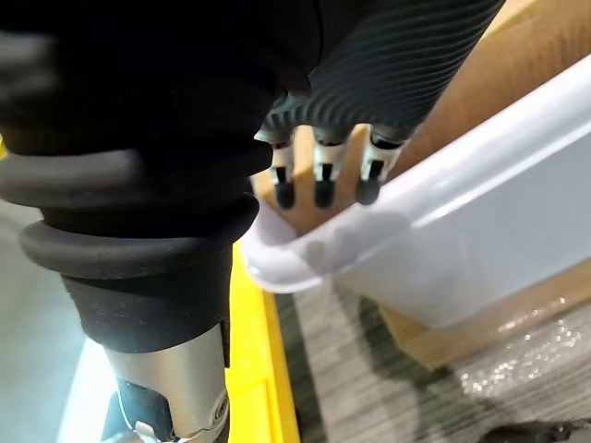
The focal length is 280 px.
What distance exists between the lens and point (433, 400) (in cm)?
48.2

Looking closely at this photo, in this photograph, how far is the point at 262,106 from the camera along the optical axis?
0.193ft

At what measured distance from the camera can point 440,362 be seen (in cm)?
48.8

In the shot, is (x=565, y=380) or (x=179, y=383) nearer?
(x=179, y=383)

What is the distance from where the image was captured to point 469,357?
48.1 cm

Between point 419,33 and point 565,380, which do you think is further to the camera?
point 565,380

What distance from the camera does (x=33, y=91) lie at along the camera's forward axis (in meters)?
0.04

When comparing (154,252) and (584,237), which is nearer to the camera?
(154,252)

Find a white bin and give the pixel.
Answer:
(443,248)

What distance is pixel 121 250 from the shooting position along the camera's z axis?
51 mm

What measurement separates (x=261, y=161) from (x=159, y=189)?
2.6 centimetres

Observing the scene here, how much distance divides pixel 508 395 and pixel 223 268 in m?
0.57

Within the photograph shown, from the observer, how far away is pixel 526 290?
38.4cm

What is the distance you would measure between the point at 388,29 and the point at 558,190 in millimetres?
218

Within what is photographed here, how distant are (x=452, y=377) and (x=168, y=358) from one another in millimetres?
564

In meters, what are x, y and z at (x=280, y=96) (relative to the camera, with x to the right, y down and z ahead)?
(-0.002, -0.032, 0.064)

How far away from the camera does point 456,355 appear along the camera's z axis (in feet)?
1.58

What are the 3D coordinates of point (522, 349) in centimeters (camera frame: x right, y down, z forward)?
(38.3, 18.9, 45.1)
